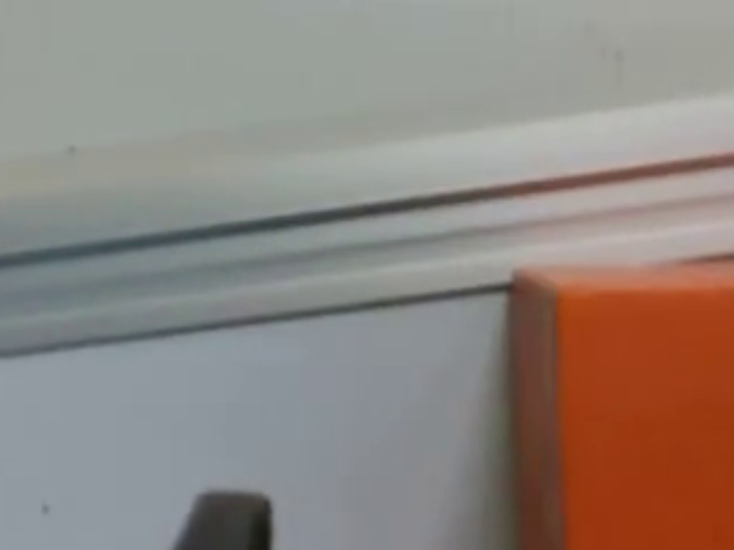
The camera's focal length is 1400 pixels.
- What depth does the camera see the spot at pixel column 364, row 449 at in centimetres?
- I'd estimate 15.2 centimetres.
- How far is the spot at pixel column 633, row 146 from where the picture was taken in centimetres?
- About 15.2 centimetres.
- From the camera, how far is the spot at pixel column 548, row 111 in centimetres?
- Maybe 15.3 centimetres.
